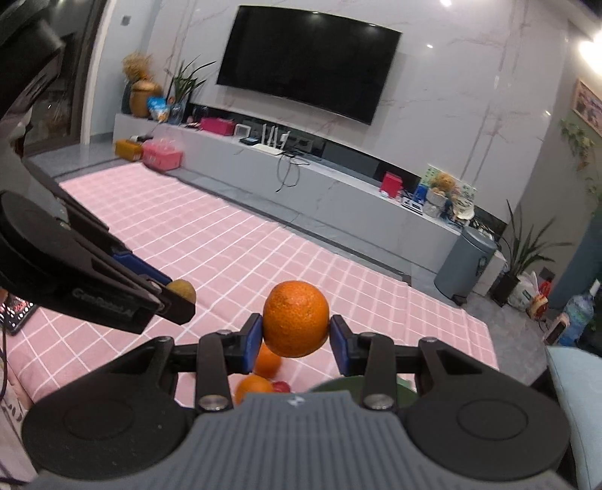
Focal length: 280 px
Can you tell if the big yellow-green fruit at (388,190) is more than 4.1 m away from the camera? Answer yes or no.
I don't see any big yellow-green fruit in this image.
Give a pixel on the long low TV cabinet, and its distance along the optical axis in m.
(301,181), 1.76 m
